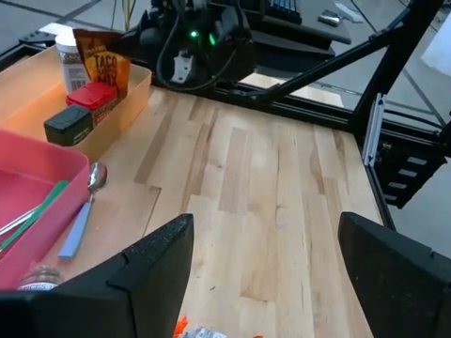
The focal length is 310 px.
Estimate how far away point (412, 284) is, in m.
0.07
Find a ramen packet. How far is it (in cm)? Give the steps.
Location: (107, 65)
Edges: (86, 67), (123, 57)
Size in the image = sqrt((123 - 86)^2 + (67 - 57)^2) = 38 px
Actual size ≈ 6.2 cm
Depth = focal length * actual size / size in the image = 310 * 6.2 / 38 = 50.6 cm
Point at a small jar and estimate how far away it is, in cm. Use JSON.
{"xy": [75, 78], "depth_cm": 51.7}
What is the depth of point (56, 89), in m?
0.56
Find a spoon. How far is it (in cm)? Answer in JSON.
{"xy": [99, 172], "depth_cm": 42.6}
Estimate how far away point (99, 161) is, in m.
0.43
